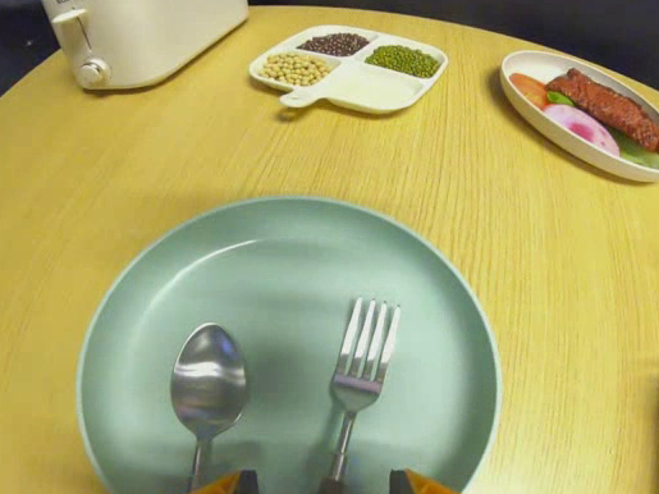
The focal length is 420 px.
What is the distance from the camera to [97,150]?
1.033ft

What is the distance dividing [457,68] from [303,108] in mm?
187

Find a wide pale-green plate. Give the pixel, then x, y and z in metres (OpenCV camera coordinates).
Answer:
(280,248), at (-0.027, 0.001, 0.229)

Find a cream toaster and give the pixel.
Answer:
(152,13)

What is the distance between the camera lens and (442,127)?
32.3 cm

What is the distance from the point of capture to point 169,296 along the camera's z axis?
0.209 meters

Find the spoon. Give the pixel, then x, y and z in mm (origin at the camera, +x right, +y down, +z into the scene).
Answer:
(209,384), at (-57, 72, 180)

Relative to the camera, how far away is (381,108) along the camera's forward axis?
313mm

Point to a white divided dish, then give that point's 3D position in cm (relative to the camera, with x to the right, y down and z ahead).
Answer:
[355,71], at (2.2, -18.5, 35.0)

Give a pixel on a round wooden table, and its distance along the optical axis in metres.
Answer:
(12, 264), 0.241 metres

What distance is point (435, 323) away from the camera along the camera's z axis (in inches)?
8.11

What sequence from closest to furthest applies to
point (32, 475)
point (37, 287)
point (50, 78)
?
point (32, 475) → point (37, 287) → point (50, 78)

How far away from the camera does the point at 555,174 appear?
0.967 feet

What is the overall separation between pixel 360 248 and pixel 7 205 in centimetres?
30.0

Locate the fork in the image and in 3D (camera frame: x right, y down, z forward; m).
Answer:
(349, 403), at (0.009, 0.081, 0.177)

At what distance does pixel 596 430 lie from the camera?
17.6 cm

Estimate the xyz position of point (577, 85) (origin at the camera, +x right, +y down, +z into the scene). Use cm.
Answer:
(24.4, -20.0, 34.0)

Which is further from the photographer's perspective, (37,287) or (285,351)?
(37,287)

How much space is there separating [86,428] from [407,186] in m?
0.248

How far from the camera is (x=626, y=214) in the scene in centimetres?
27.4

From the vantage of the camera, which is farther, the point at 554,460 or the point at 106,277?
the point at 106,277

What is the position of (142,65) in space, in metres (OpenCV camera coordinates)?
(-0.174, -0.208, 0.341)

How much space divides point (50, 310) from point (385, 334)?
0.202 meters
